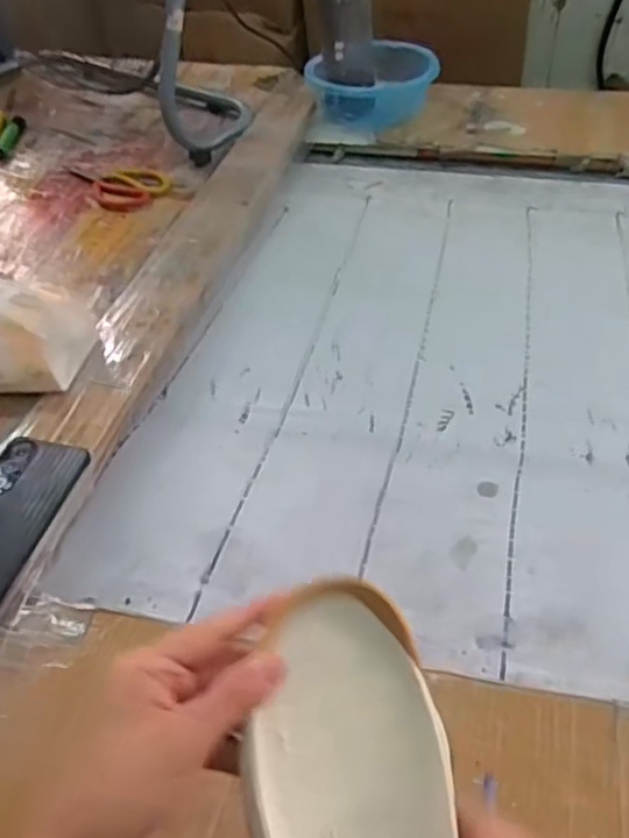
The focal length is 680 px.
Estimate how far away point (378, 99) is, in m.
1.121
